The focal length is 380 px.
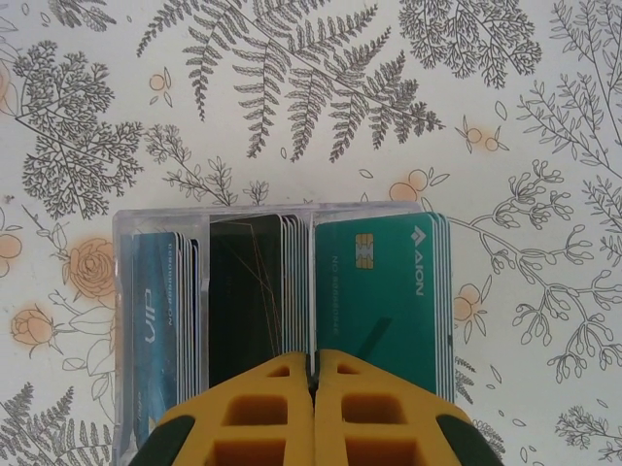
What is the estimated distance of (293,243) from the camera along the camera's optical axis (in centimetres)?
10.6

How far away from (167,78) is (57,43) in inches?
2.16

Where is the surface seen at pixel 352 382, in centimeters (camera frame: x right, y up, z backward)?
(0.8, -2.9, -7.4)

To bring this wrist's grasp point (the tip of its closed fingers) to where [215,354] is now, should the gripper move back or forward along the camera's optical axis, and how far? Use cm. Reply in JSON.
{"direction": "forward", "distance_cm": 2.1}

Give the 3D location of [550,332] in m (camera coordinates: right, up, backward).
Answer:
(0.109, -0.046, -0.174)

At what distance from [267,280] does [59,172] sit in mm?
132

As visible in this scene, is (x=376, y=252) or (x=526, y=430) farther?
(x=526, y=430)

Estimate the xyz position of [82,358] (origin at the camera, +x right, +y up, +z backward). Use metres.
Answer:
(-0.105, -0.058, -0.173)

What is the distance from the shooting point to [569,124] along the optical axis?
0.583 feet

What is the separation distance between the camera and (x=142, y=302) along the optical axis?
12.3cm

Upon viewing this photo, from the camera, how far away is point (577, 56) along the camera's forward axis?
0.587 ft

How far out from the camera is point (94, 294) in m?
0.17

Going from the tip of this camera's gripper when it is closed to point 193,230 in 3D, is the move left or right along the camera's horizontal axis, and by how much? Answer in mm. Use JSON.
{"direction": "left", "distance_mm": 37}

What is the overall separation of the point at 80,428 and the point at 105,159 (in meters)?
0.12

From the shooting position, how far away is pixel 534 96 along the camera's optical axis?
178 millimetres

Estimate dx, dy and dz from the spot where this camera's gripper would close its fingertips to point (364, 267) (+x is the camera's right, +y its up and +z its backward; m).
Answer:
(0.014, 0.024, -0.015)

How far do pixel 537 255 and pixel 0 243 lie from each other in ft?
0.81

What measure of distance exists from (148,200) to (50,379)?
3.65 inches

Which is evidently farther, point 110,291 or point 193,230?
point 110,291

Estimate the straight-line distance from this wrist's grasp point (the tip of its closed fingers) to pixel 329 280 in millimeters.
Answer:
30

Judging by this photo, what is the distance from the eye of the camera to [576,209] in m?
0.18

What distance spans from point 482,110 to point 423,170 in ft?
0.13

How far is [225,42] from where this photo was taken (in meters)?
0.18

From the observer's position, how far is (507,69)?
0.18m

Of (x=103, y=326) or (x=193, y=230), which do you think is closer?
(x=193, y=230)
